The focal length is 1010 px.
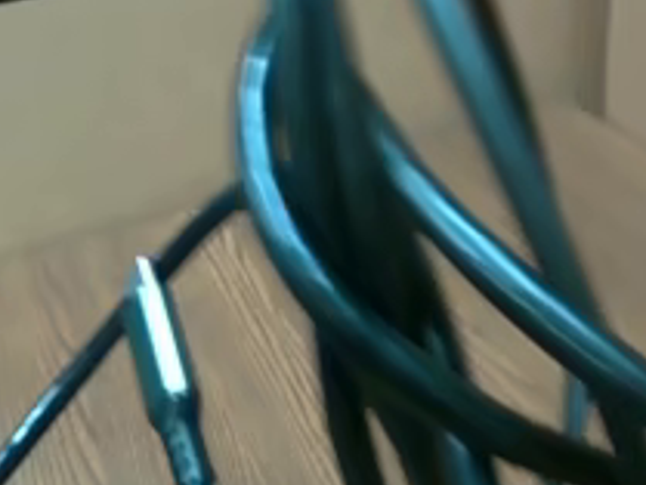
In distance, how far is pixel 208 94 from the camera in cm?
93.6

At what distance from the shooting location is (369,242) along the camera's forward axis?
10.4 cm

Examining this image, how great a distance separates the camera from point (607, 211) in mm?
860

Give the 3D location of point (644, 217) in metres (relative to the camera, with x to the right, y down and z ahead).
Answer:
(0.250, -0.018, 0.842)

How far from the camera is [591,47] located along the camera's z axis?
103.0 centimetres

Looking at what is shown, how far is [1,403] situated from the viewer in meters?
0.725

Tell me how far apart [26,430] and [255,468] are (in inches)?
7.21

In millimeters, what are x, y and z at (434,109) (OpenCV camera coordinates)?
(104, -128, 1020)

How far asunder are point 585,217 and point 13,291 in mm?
488

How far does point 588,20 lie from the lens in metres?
1.023

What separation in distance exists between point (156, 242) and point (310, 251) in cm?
82.2

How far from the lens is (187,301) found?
2.692ft

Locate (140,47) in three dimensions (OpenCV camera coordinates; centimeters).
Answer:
(-16.4, -17.3, 89.6)

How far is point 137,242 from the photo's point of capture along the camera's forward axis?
0.918 metres

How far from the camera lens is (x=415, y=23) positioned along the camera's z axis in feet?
3.204
